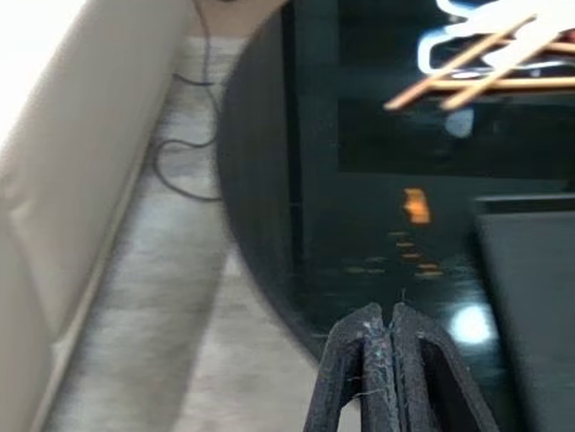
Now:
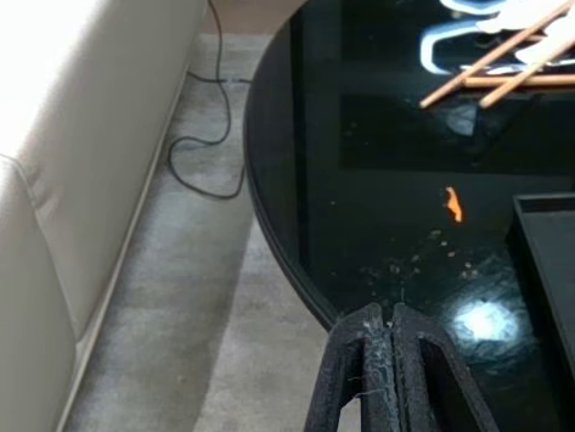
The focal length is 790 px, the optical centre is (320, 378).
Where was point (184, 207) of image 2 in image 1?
[169, 209]
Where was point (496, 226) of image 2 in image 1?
[462, 228]
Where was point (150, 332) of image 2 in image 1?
[131, 334]
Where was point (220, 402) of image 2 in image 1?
[199, 403]
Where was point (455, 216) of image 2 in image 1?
[416, 217]
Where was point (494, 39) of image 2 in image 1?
[465, 43]
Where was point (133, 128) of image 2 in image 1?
[113, 130]
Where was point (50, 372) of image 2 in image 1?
[25, 373]
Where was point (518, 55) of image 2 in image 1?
[486, 59]
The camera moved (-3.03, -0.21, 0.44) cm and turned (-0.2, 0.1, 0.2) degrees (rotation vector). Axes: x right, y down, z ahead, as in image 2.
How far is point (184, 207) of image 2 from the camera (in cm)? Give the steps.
Same point in image 1: (169, 209)
Lens distortion: small
Corrected for the turn = (169, 209) rotated by (0.2, -0.1, -0.2) degrees = (167, 207)
Disparity in x = 167 - 184 = -17 px
Pixels from centre = 167 - 320 = -153 px
Depth = (focal length * move right - pixels from centre * move ahead) / disparity = (790 * (-3.03) - (-153) * 0.44) / (-17) = (-2393.7 - (-67.32)) / (-17) = -2326.38 / (-17) = 136.8 cm
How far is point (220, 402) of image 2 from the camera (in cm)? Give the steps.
Same point in image 1: (199, 403)
Lens distortion: small
Corrected for the turn = (199, 403) rotated by (0.2, -0.1, -0.2) degrees = (198, 401)
Disparity in x = 198 - 220 = -22 px
Pixels from centre = 198 - 320 = -122 px
Depth = (focal length * move right - pixels from centre * move ahead) / disparity = (790 * (-3.03) - (-122) * 0.44) / (-22) = (-2393.7 - (-53.68)) / (-22) = -2340.02 / (-22) = 106.4 cm
